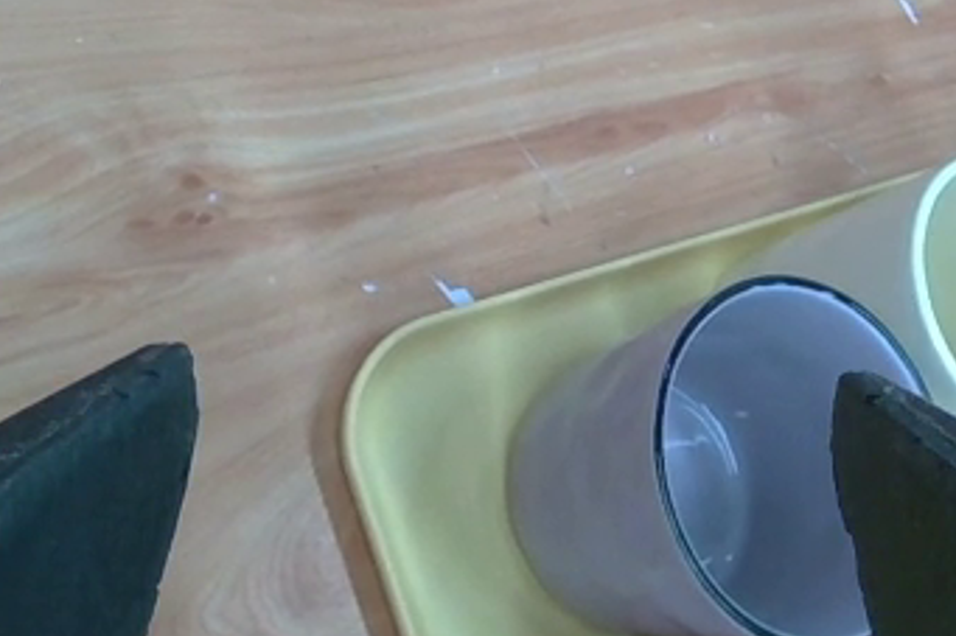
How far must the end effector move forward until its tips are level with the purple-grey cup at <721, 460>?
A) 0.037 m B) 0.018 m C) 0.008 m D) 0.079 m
D)
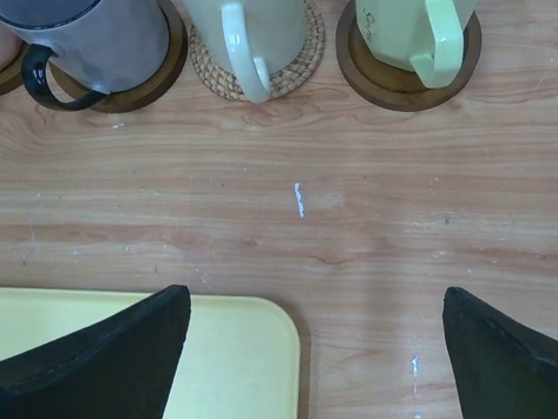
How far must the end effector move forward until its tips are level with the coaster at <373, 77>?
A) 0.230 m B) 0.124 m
A)
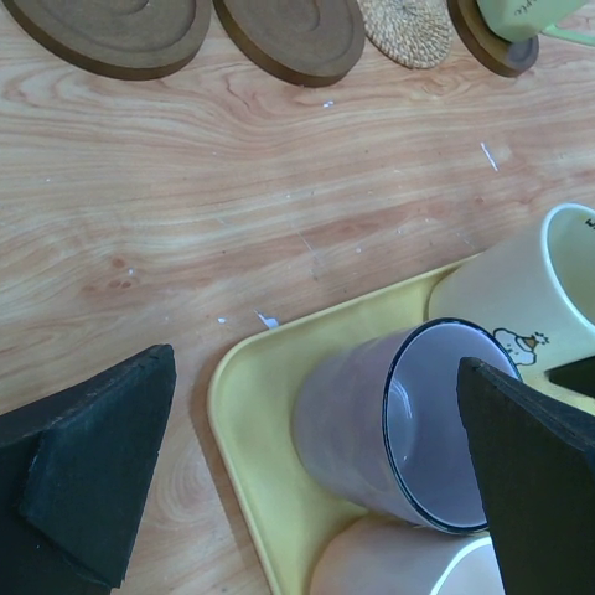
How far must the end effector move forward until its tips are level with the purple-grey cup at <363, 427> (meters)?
0.006 m
